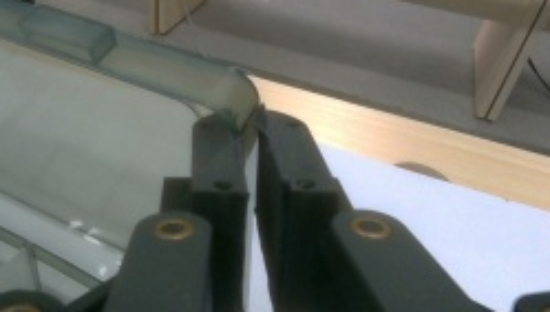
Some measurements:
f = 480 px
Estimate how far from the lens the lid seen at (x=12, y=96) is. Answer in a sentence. I'd say 0.153 meters.
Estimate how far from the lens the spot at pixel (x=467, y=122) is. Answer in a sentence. I'd say 1.599 meters.
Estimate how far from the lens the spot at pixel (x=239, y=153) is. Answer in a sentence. I'd say 0.091 meters.
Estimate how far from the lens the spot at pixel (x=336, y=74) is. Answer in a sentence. I'd say 1.719 meters.
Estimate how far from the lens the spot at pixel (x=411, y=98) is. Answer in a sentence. I'd say 1.672 meters.
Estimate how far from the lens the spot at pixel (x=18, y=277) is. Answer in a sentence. I'd say 0.200 meters.
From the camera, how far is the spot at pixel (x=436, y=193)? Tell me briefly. Somewhere near 0.333 meters.
